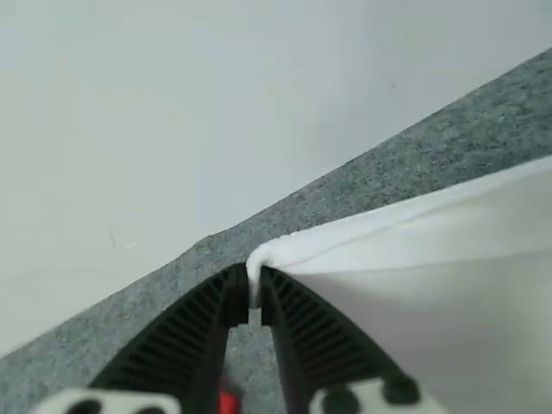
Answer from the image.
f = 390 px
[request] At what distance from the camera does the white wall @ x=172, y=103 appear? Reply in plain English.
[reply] Depth: 9 inches.
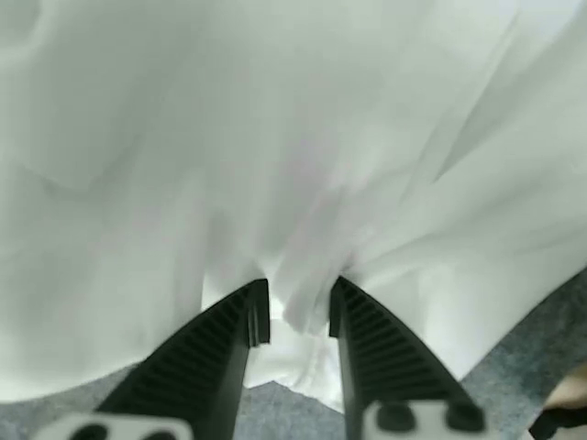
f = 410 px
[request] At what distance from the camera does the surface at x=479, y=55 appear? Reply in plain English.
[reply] Depth: 5 inches.
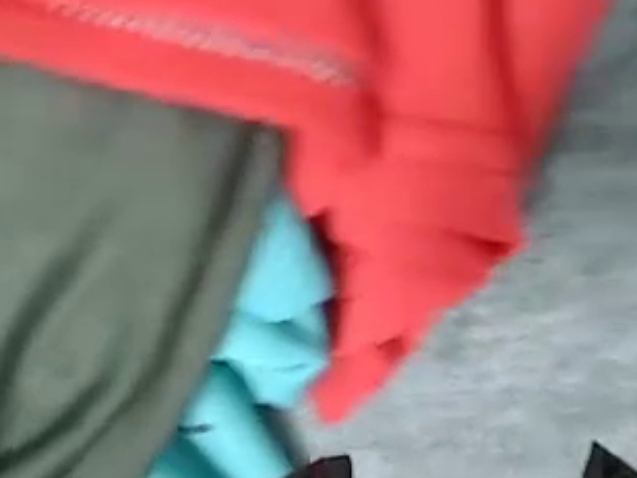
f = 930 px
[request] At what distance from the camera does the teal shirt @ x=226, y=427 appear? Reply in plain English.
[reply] Depth: 7 inches.
